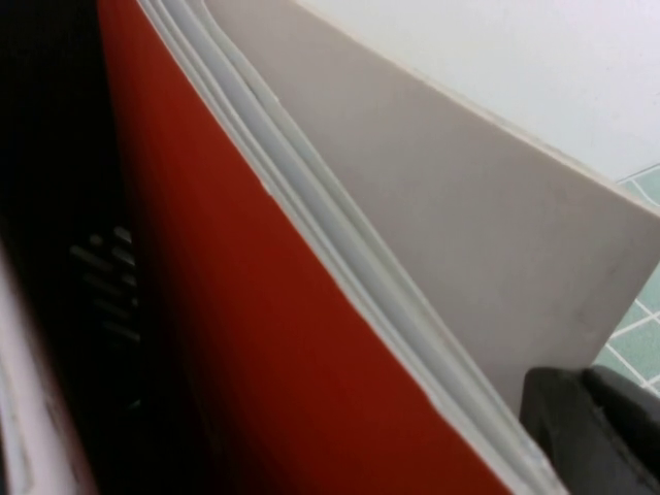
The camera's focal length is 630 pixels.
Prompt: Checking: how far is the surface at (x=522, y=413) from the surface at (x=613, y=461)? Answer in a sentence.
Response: In the real scene, the surface at (x=522, y=413) and the surface at (x=613, y=461) are separated by 3.3 cm, point to point.

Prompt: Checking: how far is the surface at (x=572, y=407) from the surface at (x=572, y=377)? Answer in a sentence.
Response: In the real scene, the surface at (x=572, y=407) and the surface at (x=572, y=377) are separated by 1.3 cm, point to point.

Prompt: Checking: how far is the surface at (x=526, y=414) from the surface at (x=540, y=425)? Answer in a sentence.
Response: In the real scene, the surface at (x=526, y=414) and the surface at (x=540, y=425) are separated by 1.1 cm, point to point.

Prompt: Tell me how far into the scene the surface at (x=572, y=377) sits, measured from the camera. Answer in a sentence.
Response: The surface at (x=572, y=377) lies at roughly 10.8 cm from the camera.

